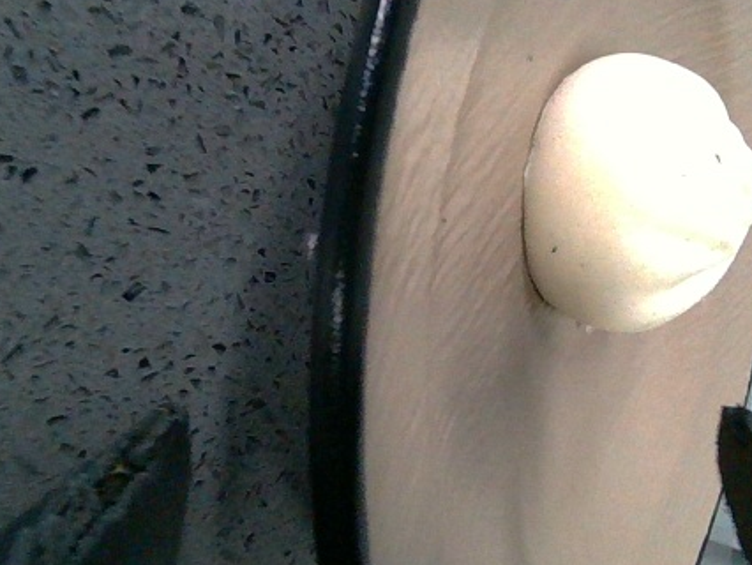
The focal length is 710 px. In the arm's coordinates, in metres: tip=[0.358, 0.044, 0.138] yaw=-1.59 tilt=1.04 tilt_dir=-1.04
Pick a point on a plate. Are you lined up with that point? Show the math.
Plate: at (454, 421)
Where the gripper would land if lowered straight down: (252, 390)
Offset right in the picture: about 0.026 m
Offset up in the picture: about -0.006 m
Picture right, in the arm's axes = (cos(yaw), sin(yaw)) = (cos(-1.59), sin(-1.59)) = (-0.019, -1.000)
Picture up, in the arm's axes = (-sin(yaw), cos(yaw)) = (1.000, -0.019)
Move = offset right * picture right + offset up * picture up = 0.026 * (-0.019, -1.000) + (-0.006) * (1.000, -0.019) = (-0.006, -0.026) m
Goal = tip + move = (0.358, 0.044) + (-0.006, -0.026) = (0.352, 0.018) m
Length of the move = sqrt((-0.006)^2 + (-0.026)^2) = 0.027 m
Lined up (within 0.02 m)? 0.027 >= 0.02, so no
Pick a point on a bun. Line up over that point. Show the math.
Bun: at (639, 191)
Where the gripper would land if lowered straight down: (252, 390)
Offset right in the picture: about 0.043 m
Offset up in the picture: about 0.036 m
Picture right, in the arm's axes = (cos(yaw), sin(yaw)) = (cos(-1.59), sin(-1.59)) = (-0.019, -1.000)
Picture up, in the arm's axes = (-sin(yaw), cos(yaw)) = (1.000, -0.019)
Move = offset right * picture right + offset up * picture up = 0.043 * (-0.019, -1.000) + 0.036 * (1.000, -0.019) = (0.035, -0.044) m
Goal = tip + move = (0.358, 0.044) + (0.035, -0.044) = (0.393, 0.000) m
Length of the move = sqrt(0.035^2 + (-0.044)^2) = 0.056 m
Lined up to begin with (within 0.02 m)? 0.056 >= 0.02, so no
